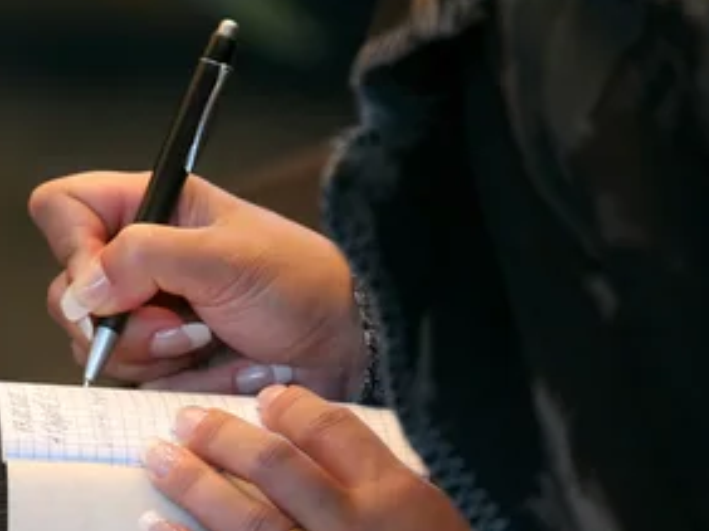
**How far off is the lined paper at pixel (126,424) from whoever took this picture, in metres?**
0.879

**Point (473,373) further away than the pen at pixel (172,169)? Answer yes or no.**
no

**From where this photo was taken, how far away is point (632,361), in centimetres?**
64.6

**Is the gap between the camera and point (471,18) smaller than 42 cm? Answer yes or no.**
no

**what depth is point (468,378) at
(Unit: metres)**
0.683

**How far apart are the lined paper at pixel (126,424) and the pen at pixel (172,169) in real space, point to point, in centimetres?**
19.3

